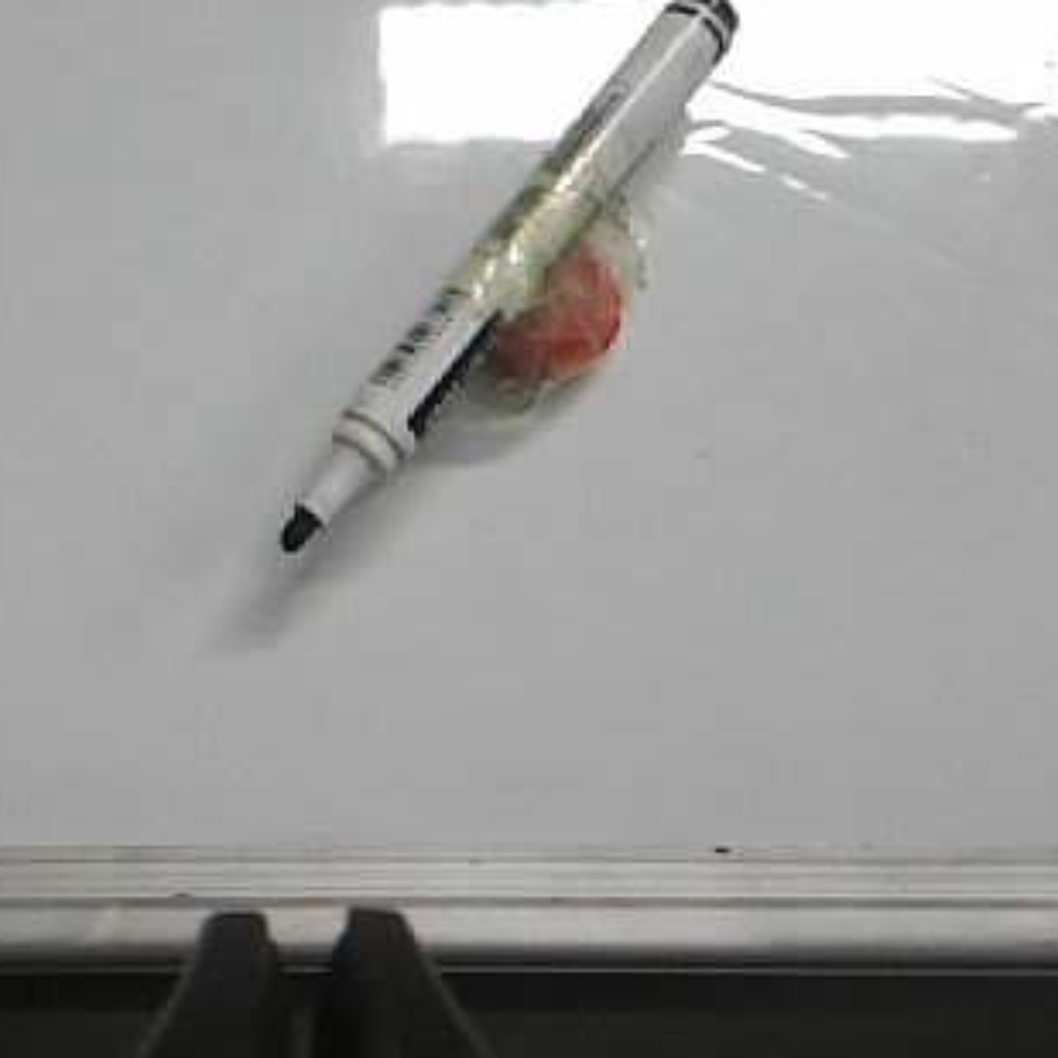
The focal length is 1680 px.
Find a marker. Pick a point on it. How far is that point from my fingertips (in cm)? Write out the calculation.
Where the fingertips would meet: pixel (300, 1035), depth ≈ 11.6 cm
Marker: pixel (635, 111), depth ≈ 31.7 cm
Ahead = object depth - fingertip depth = 31.7 - 11.6 = 20.1 cm
Right of the fingertips ≈ 6.2 cm
Down from the fingertips ≈ -11.6 cm
Straight-line distance = √(ahead² + right² + down²) = √(20.1² + 6.2² + (-11.6)²) = 24.0 cm
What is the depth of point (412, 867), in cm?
30.1
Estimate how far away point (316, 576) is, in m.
0.315
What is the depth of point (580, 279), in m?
0.314
